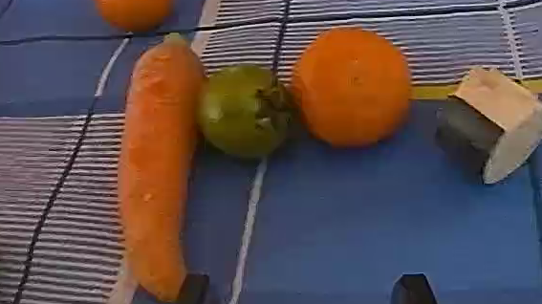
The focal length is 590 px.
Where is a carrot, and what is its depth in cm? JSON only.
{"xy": [164, 80], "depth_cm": 20.4}
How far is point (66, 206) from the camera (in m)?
0.205
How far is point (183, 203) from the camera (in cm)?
18.8
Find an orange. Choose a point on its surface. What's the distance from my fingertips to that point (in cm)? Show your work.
Where the fingertips would meet: at (308, 295), depth ≈ 12.9 cm
Orange: at (351, 80), depth ≈ 18.5 cm
Forward = object depth - fingertip depth = 18.5 - 12.9 = 5.6 cm
Right of the fingertips ≈ 1.4 cm
Down from the fingertips ≈ -5.3 cm
Total distance = √(forward² + right² + down²) = √(5.6² + 1.4² + (-5.3)²) = 7.8 cm
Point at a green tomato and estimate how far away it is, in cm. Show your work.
Location: (245, 106)
Edge pixels: (198, 112), (292, 112)
Apparent span = 292 - 198 = 94 px
Physical span ≈ 3.2 cm
Distance = focal length · physical span / apparent span = 590 · 3.2 / 94 = 20.1 cm
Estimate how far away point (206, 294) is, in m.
0.112
